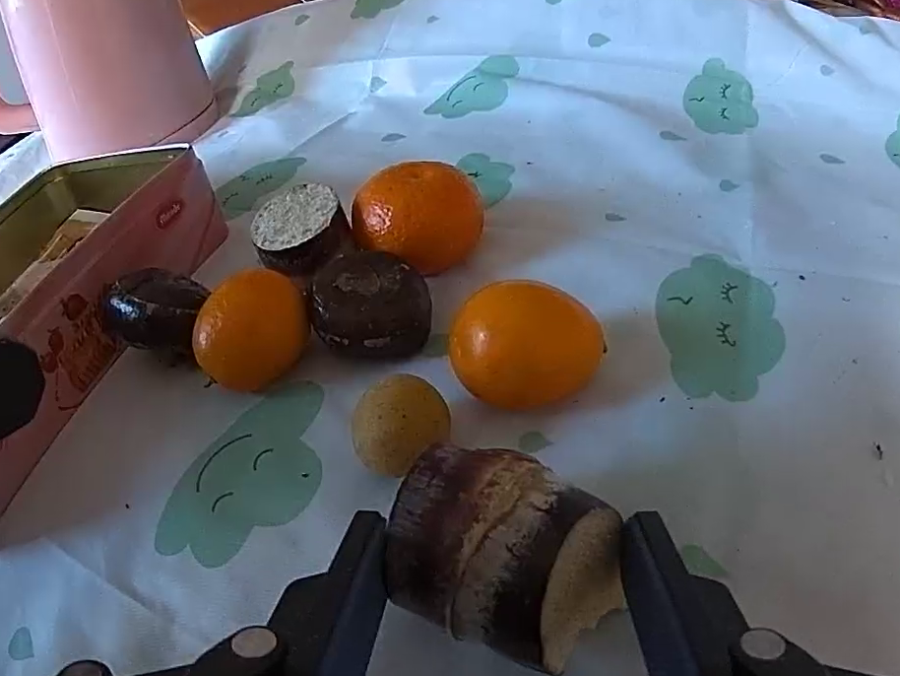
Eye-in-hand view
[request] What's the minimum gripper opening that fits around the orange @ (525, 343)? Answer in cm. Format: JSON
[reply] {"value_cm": 4.1}
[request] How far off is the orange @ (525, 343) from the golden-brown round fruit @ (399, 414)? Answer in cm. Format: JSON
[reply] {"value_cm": 3.6}
